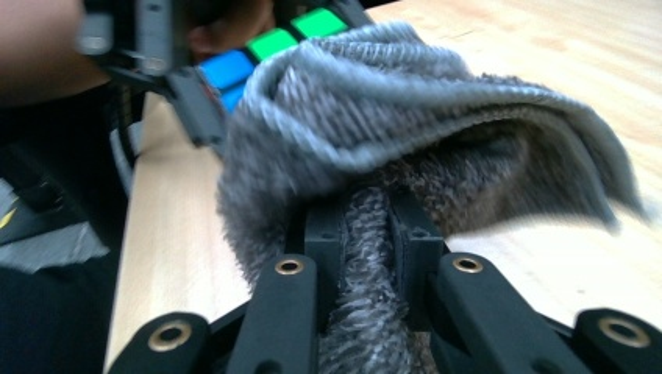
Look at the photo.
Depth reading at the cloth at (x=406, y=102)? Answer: 3 in
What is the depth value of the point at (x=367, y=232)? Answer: 3 in
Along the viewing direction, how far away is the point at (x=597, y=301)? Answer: 6 in
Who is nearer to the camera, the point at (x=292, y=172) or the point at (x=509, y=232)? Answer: The point at (x=292, y=172)
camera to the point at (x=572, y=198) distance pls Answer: 4 in
